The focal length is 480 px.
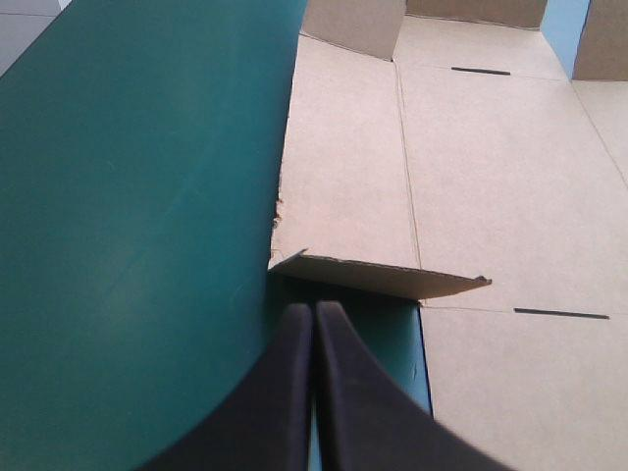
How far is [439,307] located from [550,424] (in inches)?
3.23

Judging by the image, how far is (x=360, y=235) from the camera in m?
0.318

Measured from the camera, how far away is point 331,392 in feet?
0.259

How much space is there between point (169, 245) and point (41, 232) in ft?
0.258

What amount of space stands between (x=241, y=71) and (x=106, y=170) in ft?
0.527

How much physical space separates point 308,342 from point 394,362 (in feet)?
0.621

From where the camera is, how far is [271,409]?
0.240 ft

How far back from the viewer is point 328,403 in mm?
79

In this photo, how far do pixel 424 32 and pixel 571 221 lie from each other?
26.7 centimetres

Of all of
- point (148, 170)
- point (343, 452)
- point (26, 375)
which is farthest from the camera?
point (148, 170)

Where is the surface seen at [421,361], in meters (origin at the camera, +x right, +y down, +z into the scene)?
(0.062, 0.084, 0.271)

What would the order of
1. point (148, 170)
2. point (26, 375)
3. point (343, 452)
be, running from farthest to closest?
point (148, 170) → point (26, 375) → point (343, 452)

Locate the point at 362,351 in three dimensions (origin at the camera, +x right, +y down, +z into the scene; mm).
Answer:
(10, 27, 92)

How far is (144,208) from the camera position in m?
0.324

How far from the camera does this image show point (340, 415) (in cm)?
7.1

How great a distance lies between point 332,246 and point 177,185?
11.9cm

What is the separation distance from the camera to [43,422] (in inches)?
9.21

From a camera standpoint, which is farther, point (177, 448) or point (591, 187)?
point (591, 187)

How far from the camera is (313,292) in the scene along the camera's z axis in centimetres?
29.6

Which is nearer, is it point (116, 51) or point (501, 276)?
point (501, 276)

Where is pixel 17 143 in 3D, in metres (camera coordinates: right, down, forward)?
(-0.211, -0.049, 0.354)

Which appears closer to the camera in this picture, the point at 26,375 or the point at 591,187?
the point at 26,375

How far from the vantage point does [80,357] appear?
0.255 m
